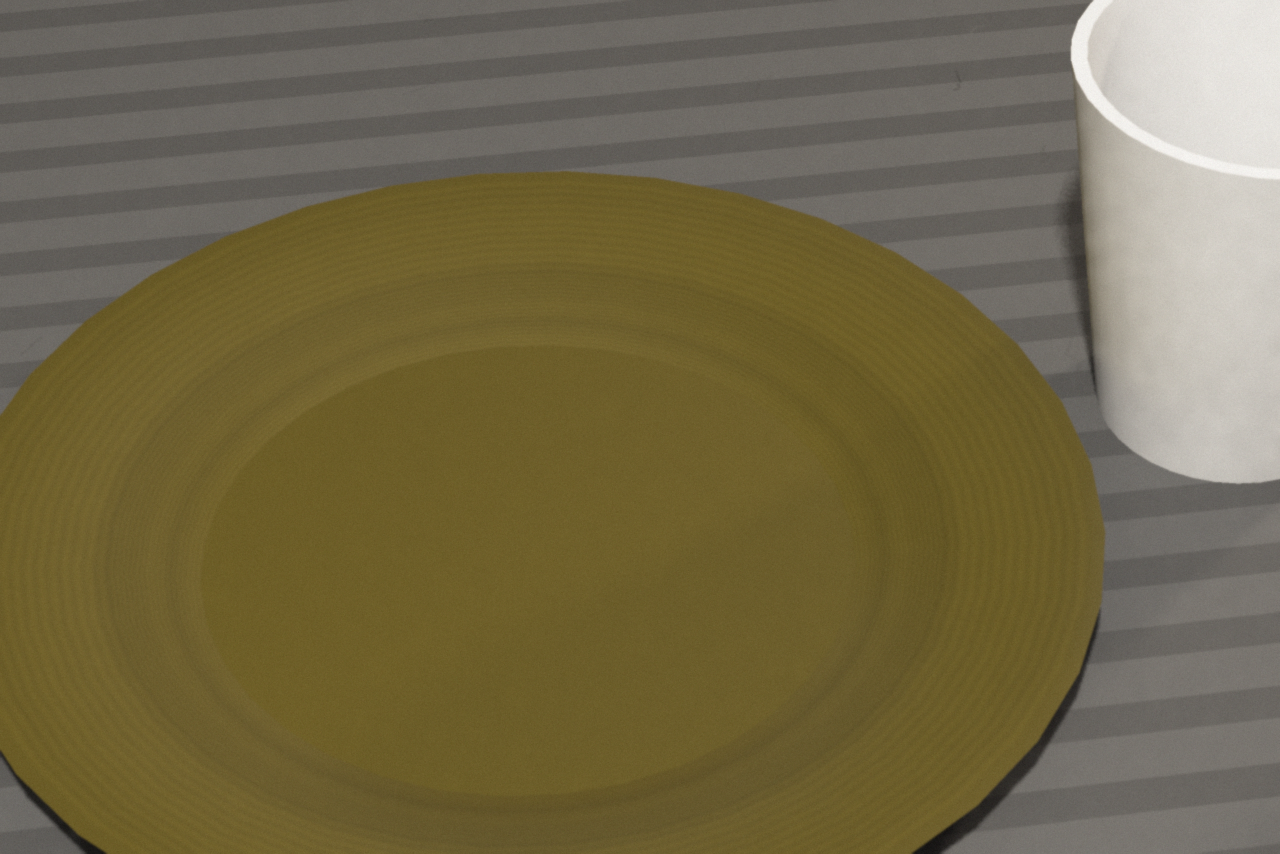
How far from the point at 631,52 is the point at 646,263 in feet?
0.311

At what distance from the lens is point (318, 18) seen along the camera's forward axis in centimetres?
78.4

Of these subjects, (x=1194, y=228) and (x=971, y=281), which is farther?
(x=971, y=281)

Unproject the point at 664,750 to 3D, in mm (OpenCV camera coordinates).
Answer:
(4, 59, 596)

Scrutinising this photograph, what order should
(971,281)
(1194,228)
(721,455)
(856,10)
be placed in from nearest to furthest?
(1194,228)
(721,455)
(971,281)
(856,10)

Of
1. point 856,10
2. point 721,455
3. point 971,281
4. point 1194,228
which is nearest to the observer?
point 1194,228

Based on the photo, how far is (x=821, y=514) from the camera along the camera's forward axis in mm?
644

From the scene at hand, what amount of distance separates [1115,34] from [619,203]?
0.121 m

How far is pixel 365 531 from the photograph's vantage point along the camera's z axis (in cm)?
64.2

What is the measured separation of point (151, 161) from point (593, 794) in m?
0.224

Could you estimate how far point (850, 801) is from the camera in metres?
0.576

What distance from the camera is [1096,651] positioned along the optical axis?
620 millimetres

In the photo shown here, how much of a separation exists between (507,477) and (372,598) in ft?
0.139

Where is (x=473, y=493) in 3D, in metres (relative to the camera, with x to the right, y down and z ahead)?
(-0.033, 0.013, 0.650)

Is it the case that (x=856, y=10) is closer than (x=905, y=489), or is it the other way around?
(x=905, y=489)

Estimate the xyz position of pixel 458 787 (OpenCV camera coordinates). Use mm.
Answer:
(-33, 65, 590)

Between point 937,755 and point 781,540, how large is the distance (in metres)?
0.071

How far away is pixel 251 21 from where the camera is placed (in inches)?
30.84

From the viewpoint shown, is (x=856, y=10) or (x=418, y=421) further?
(x=856, y=10)

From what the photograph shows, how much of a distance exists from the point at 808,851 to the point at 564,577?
3.55 inches

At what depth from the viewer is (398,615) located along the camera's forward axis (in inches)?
24.56

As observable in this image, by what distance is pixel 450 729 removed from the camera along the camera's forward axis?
60.1 cm

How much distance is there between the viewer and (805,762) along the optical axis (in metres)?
0.586
